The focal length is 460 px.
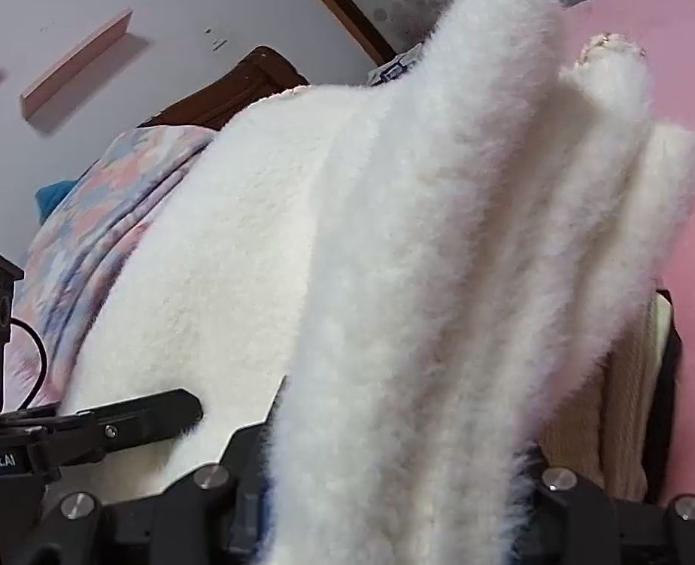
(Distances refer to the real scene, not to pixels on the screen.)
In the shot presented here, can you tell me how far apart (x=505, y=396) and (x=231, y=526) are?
5.6 centimetres

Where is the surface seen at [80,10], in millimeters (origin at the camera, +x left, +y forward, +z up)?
(955, 1199, 927)

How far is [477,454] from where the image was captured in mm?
76

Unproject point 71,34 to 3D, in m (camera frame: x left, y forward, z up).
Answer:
(0.954, 1.189, 0.821)

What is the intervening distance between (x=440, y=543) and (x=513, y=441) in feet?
0.075

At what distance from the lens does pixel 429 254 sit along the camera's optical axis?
0.075 m

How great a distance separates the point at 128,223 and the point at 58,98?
0.916 meters

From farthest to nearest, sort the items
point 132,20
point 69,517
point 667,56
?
point 132,20 → point 667,56 → point 69,517

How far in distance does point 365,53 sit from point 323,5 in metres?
0.311

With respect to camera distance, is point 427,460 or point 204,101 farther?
point 204,101

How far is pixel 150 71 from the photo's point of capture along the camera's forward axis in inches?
54.06

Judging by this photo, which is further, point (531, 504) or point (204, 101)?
point (204, 101)

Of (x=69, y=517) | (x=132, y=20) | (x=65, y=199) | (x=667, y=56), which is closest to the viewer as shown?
(x=69, y=517)

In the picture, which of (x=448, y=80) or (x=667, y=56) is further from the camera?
(x=667, y=56)

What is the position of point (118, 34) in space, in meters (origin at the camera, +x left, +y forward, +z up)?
(0.795, 1.260, 0.824)

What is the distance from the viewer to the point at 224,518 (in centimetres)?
7.8

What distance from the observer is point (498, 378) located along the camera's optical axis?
3.07 inches

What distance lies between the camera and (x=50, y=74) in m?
1.062

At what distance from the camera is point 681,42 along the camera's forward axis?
50.1cm

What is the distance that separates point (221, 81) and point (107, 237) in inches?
39.88

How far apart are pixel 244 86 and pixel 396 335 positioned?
5.272 feet

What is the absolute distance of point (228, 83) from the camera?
4.785ft

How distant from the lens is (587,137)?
0.080 m
